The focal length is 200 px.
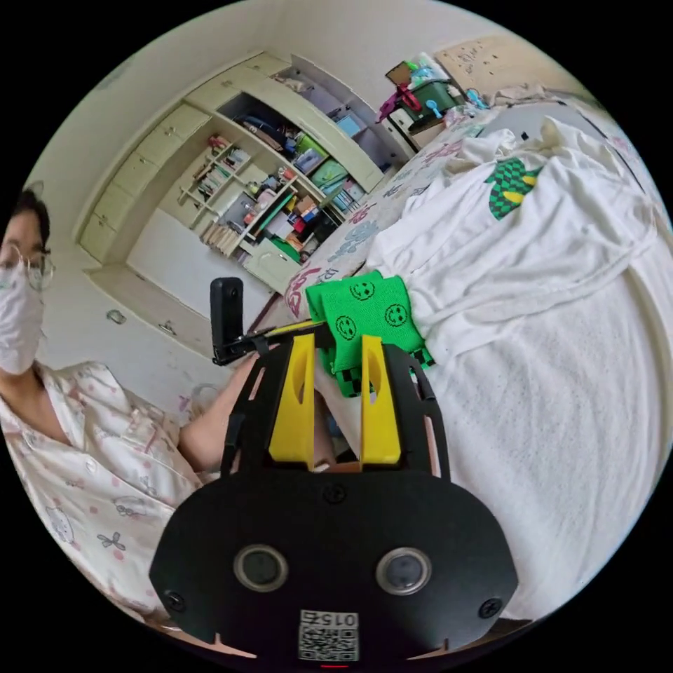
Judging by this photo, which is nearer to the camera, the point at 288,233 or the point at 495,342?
the point at 495,342

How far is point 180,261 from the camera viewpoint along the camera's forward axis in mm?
3053

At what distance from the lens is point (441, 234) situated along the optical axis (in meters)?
0.329

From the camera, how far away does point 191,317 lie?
3.296 metres

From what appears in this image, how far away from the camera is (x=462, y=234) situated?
1.002ft

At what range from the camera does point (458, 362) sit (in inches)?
8.79

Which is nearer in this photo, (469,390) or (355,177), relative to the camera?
(469,390)

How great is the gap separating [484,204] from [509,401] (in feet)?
1.302

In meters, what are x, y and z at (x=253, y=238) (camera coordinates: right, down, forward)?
(-1.339, -1.693, 2.813)

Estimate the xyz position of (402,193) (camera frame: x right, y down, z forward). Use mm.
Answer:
(288, -648, 701)

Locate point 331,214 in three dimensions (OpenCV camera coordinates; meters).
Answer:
(-0.081, -2.151, 2.945)

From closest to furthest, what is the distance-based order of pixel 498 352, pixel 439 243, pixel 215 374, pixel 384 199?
1. pixel 498 352
2. pixel 439 243
3. pixel 384 199
4. pixel 215 374

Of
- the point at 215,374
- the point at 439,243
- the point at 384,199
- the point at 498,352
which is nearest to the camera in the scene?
the point at 498,352

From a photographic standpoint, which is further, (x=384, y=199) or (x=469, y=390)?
(x=384, y=199)

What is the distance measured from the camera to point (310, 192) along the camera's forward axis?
278.6cm

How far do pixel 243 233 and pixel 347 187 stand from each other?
1998 mm

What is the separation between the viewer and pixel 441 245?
32.7 centimetres

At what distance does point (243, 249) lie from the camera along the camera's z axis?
2.961 m

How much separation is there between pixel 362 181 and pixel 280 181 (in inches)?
57.27

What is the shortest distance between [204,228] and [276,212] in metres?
1.585

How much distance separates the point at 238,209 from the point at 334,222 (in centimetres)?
175.6

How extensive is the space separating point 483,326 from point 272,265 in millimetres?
3352

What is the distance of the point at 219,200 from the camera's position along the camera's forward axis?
2.809 m
